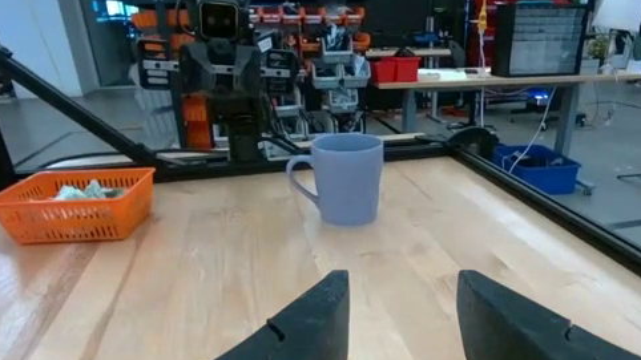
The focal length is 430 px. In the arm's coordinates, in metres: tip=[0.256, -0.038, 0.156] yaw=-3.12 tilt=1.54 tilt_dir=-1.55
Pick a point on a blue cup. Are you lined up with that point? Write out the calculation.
Blue cup: at (345, 160)
Where the gripper would land if lowered vertically: below the picture
Error right in the picture ≈ -0.030 m
Error up in the picture ≈ 0.377 m
Picture right, in the arm's axes = (cos(yaw), sin(yaw)) = (cos(-3.12), sin(-3.12)) = (-1.000, -0.022)
Picture up, in the arm's axes = (-sin(yaw), cos(yaw)) = (0.022, -1.000)
Move = error right × picture right + error up × picture up = -0.030 × (-1.000, -0.022) + 0.377 × (0.022, -1.000) = (0.038, -0.376) m
Target = tip + move = (0.256, -0.038) + (0.038, -0.376) = (0.294, -0.414) m
Length of the move = √(0.038² + (-0.376)²) = 0.378 m
Lined up (within 0.02 m)? 0.378 ≥ 0.02, so no
